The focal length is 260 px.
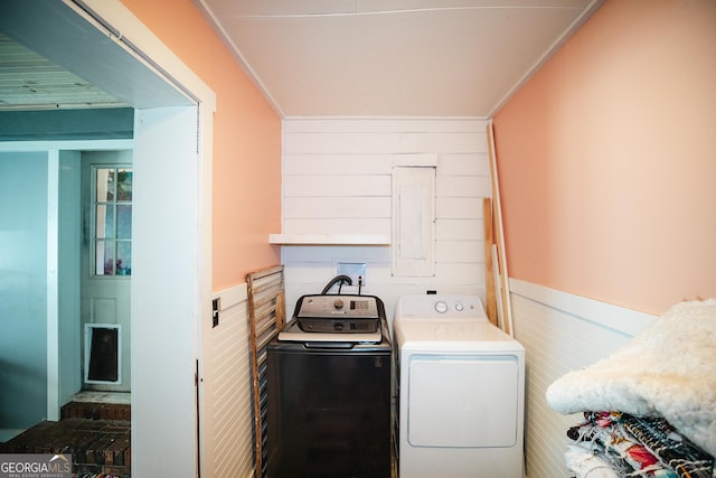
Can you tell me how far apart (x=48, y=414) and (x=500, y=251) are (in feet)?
12.0

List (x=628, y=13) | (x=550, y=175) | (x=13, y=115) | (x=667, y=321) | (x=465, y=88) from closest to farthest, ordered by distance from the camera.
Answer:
1. (x=667, y=321)
2. (x=628, y=13)
3. (x=550, y=175)
4. (x=465, y=88)
5. (x=13, y=115)

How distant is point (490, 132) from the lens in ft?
6.20

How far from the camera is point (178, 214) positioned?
1.00 metres

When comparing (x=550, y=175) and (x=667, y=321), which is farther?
(x=550, y=175)

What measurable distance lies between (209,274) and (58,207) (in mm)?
2044

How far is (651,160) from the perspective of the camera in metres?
0.84

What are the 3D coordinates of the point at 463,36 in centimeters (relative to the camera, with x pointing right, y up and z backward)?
(50, 95, -120)

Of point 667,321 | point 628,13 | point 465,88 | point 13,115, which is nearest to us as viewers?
point 667,321

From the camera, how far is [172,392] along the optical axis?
3.29ft

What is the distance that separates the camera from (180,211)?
1005 mm

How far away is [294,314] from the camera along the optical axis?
1734 millimetres

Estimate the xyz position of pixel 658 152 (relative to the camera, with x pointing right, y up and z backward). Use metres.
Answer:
(0.96, 0.28, -0.82)

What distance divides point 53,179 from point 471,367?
3284 mm

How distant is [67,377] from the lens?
6.77ft

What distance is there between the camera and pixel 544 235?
136 centimetres

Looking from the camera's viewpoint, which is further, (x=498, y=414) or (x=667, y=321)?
(x=498, y=414)

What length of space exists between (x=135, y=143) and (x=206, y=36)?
544 mm

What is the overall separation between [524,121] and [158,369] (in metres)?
2.23

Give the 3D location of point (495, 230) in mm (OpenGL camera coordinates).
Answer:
(1006, 66, -1878)

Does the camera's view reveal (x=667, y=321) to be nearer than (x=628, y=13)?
Yes

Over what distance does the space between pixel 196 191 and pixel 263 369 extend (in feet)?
3.82

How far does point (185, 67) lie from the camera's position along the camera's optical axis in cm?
93
